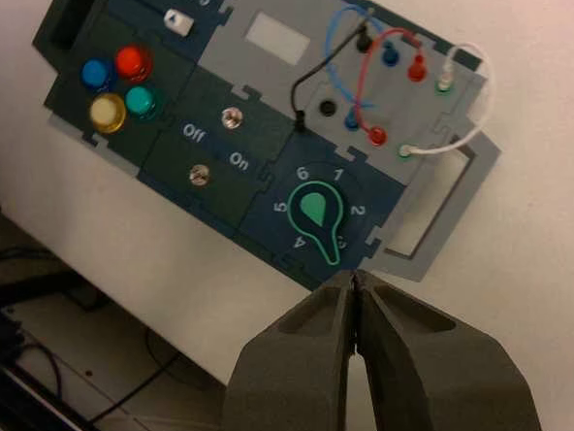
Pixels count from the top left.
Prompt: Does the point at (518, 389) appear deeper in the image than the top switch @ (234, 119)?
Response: no

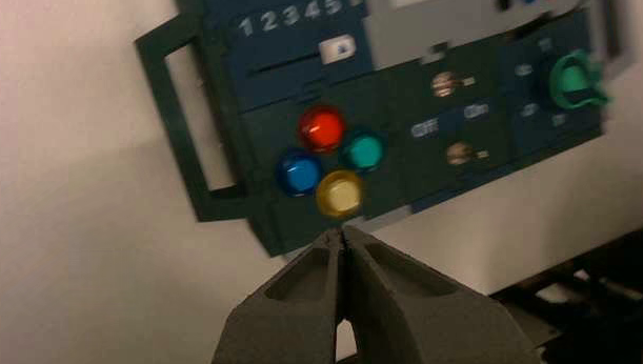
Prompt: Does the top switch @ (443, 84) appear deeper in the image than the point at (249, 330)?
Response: yes

